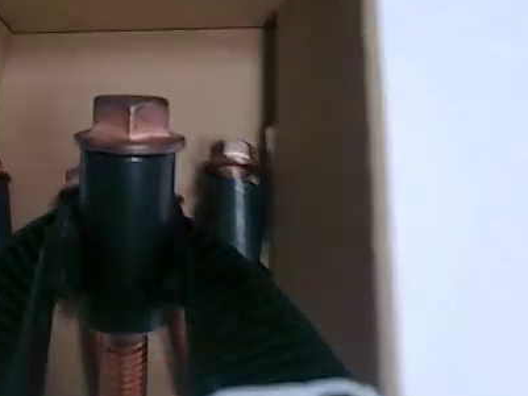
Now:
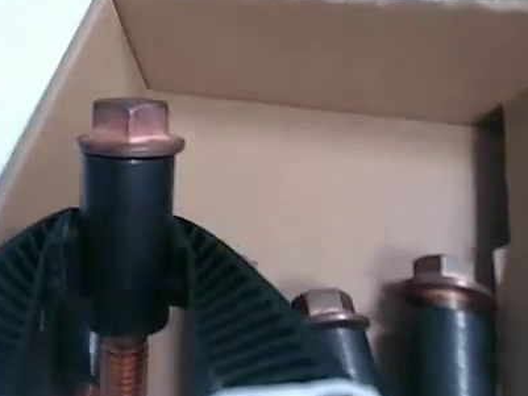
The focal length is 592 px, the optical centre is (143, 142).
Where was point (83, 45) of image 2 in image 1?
out of view
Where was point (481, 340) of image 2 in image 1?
[252, 195]
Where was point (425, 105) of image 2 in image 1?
[226, 18]
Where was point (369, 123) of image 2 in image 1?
[189, 37]
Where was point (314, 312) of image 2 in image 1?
hidden
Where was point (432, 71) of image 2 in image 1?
out of view
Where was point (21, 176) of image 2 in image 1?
out of view
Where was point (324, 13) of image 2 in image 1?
out of view
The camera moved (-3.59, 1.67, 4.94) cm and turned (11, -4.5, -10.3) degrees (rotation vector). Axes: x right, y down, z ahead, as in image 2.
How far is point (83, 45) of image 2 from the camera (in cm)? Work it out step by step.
Same point in image 1: out of view, so can't triangulate
Depth ≈ 19.3 cm
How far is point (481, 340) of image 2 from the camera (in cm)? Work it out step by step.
Same point in image 1: (252, 195)
Lens distortion: small
With the camera's turn undone = (252, 195) rotated by (-11, 4.5, 10.3) degrees = (284, 339)
Disparity in x = 284 - 481 = -197 px
Pixels from centre = 284 - 143 = 141 px
Depth = (focal length * move right - pixels from centre * move ahead) / disparity = (592 * (-3.59) - 141 * 4.94) / (-197) = (-2125.28 - 696.54) / (-197) = -2821.82 / (-197) = 14.3 cm
